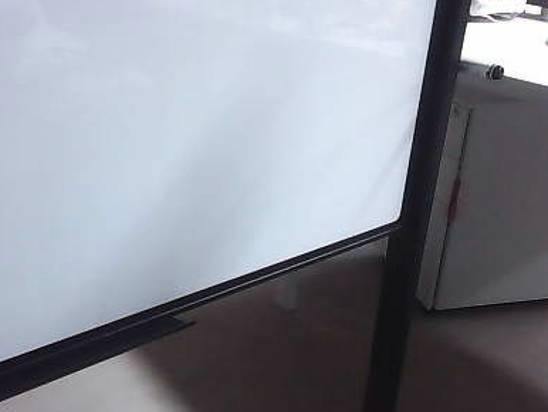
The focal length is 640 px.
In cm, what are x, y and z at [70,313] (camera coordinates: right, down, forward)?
(-15.7, 8.3, 48.8)

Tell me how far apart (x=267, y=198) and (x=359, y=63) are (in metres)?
0.152

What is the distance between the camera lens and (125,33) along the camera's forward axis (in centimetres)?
44.5

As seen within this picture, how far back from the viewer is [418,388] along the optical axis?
1.505 metres

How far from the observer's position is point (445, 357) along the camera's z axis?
162.2cm

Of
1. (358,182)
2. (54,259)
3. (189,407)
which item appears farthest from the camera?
(189,407)

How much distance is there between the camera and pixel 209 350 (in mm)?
1601

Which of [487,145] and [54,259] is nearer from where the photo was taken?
[54,259]

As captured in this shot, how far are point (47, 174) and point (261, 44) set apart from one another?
0.199m

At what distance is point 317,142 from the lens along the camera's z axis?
0.607 m

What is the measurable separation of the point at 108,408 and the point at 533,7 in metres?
1.518

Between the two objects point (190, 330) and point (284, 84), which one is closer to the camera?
point (284, 84)

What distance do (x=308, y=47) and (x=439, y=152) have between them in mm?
231

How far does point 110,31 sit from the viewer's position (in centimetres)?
43.7

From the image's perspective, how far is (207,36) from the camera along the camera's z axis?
48.9 cm

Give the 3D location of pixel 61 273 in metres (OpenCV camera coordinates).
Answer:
(-0.158, 0.050, 0.473)

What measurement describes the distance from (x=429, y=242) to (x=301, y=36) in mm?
1248

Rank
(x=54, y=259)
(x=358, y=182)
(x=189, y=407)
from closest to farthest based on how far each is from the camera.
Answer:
(x=54, y=259), (x=358, y=182), (x=189, y=407)

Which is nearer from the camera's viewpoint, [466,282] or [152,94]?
[152,94]

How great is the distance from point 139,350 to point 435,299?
31.53 inches

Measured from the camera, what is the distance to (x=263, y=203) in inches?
23.13

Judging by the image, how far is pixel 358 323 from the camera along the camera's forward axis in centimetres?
175.0

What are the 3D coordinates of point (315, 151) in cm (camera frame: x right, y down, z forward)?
(3.9, -5.1, 60.9)
